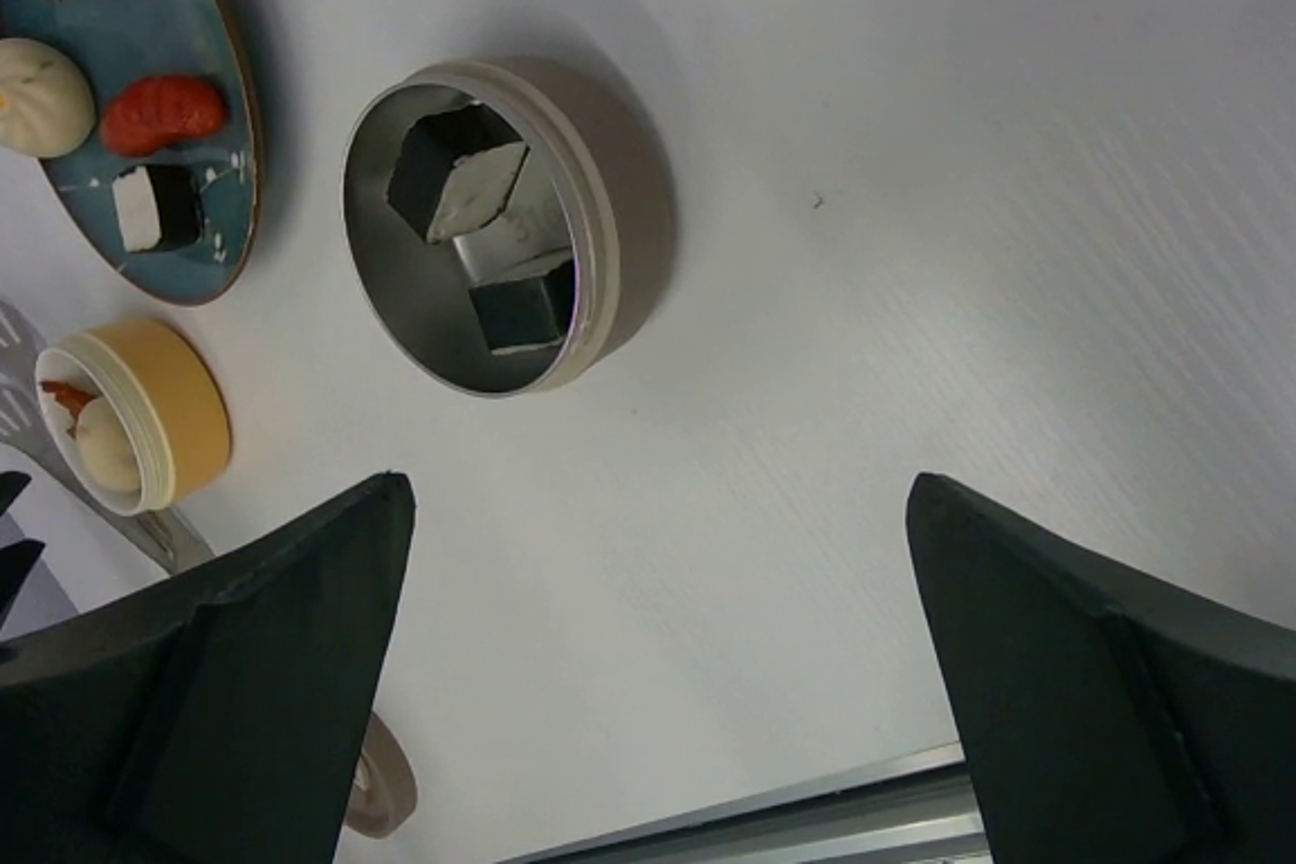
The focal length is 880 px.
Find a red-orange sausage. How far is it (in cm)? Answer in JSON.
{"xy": [160, 111], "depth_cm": 39.5}
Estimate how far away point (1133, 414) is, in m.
0.248
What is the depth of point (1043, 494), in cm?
27.1
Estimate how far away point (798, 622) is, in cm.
34.6
